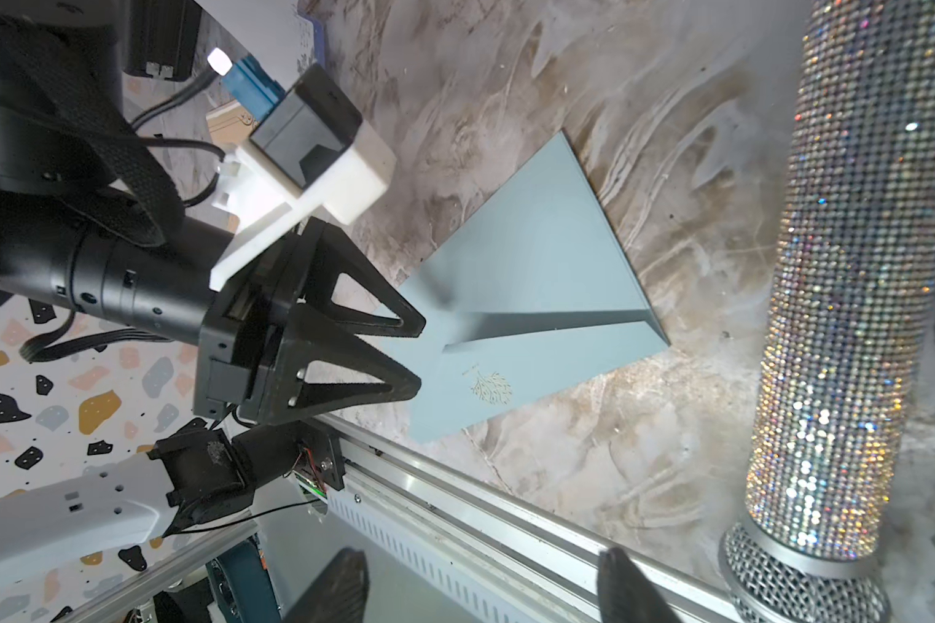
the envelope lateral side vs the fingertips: right
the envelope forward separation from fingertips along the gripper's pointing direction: 162 mm
